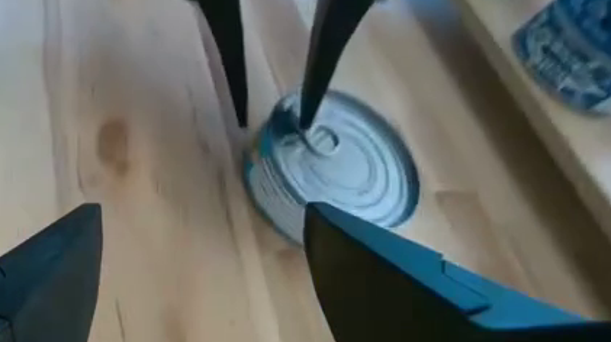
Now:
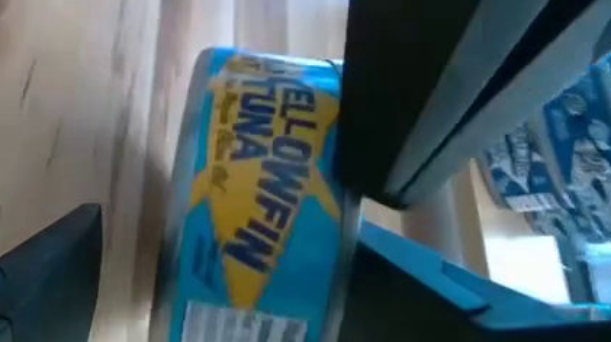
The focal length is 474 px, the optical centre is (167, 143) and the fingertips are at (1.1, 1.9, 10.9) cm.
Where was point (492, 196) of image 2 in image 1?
[573, 110]
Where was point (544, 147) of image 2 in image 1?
[593, 52]
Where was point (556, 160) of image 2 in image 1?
out of view
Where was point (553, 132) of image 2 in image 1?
[593, 38]
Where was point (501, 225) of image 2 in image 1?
out of view
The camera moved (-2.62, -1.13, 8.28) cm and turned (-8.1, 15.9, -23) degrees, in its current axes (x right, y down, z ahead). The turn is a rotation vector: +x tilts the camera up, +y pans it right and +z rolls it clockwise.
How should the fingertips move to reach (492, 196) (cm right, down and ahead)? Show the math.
Match in image 1: (573, 110)
Lens distortion: small
Corrected for the turn = (573, 110) rotated by (8.1, -15.9, 23) degrees = (383, 167)
Shift in x = 383 − 492 = -109 px
Pixels from centre = 383 − 167 = 216 px
Depth = (focal length × move right − pixels from centre × move ahead) / shift = (474 × (-2.62) − 216 × 8.28) / (-109) = (-1241.88 − 1788.48) / (-109) = -3030.36 / (-109) = 27.8 cm
Right of the camera ≈ 19.3 cm
Down from the camera ≈ 3.2 cm
Offset = (right, down, depth) − fingertips = (19.3, 3.2, 27.8) − (1.1, 1.9, 10.9) = (18.2, 1.3, 16.9) cm
Would closing now pinch that exact spot? no
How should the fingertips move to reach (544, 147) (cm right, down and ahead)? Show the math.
Match in image 1: (593, 52)
Lens distortion: small
Corrected for the turn = (593, 52) rotated by (8.1, -15.9, 23) degrees = (417, 129)
Shift in x = 417 − 544 = -127 px
Pixels from centre = 417 − 167 = 250 px
Depth = (focal length × move right − pixels from centre × move ahead) / shift = (474 × (-2.62) − 250 × 8.28) / (-127) = (-1241.88 − 2070) / (-127) = -3311.88 / (-127) = 26.1 cm
Right of the camera ≈ 21.1 cm
Down from the camera ≈ 0.2 cm
Offset = (right, down, depth) − fingertips = (21.1, 0.2, 26.1) − (1.1, 1.9, 10.9) = (20.0, -1.7, 15.2) cm
Would closing now pinch that exact spot? no
